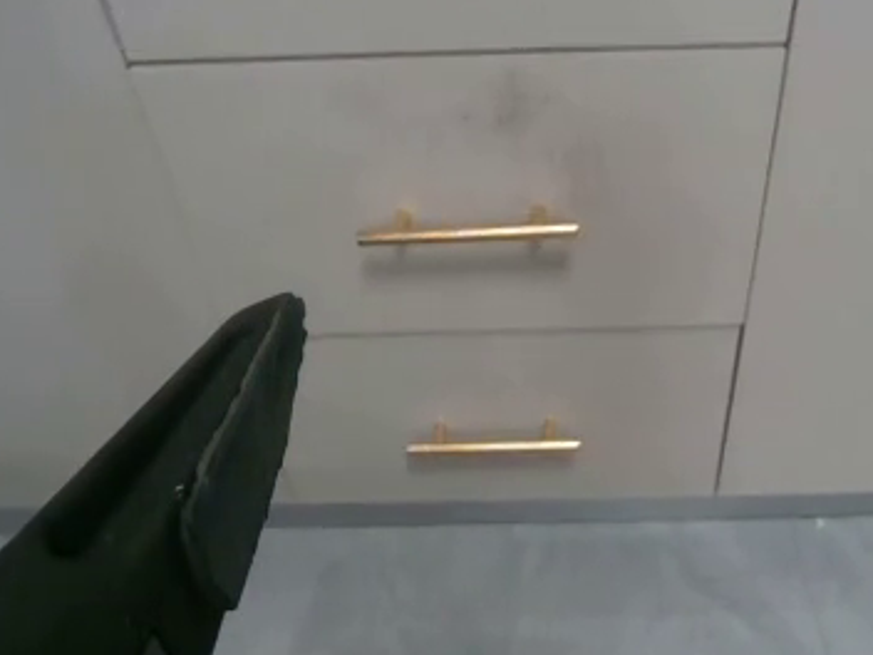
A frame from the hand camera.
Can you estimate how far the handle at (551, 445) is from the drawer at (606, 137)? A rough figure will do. It's about 28 cm.
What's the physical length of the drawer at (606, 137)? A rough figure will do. Looks like 39 cm.
